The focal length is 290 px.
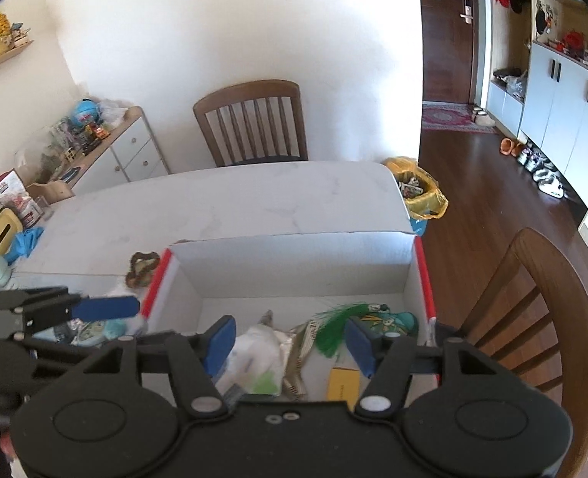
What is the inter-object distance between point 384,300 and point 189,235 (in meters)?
0.348

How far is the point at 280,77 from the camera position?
3.476ft

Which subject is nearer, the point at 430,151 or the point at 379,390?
the point at 379,390

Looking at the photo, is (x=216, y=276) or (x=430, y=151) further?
(x=430, y=151)

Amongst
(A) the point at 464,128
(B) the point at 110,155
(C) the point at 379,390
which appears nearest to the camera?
(C) the point at 379,390

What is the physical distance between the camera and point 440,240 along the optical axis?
1340 mm

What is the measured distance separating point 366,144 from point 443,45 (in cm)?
189.4

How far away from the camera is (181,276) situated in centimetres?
33.4

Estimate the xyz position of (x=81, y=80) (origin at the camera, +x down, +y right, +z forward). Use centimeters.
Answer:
(-84.0, -108.5, 99.9)

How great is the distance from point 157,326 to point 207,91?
115.1 cm

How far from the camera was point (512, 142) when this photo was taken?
68.58 inches

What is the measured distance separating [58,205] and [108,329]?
0.722m

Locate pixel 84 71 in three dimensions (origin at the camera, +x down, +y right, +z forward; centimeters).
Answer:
(-86.9, -104.6, 96.1)

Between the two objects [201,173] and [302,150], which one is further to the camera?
[302,150]

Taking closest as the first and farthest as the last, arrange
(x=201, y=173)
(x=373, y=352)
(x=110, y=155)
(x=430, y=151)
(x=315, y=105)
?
1. (x=373, y=352)
2. (x=201, y=173)
3. (x=110, y=155)
4. (x=315, y=105)
5. (x=430, y=151)

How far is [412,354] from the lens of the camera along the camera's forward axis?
7.8cm

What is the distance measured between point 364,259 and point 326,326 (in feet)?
0.289

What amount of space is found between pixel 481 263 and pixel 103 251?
1.505 m

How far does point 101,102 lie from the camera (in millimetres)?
1089

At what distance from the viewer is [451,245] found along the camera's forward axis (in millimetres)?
1306

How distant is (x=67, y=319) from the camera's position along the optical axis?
15.7 centimetres

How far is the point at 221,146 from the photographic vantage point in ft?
4.070

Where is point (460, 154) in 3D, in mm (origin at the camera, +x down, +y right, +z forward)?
(-655, 1258, 1839)
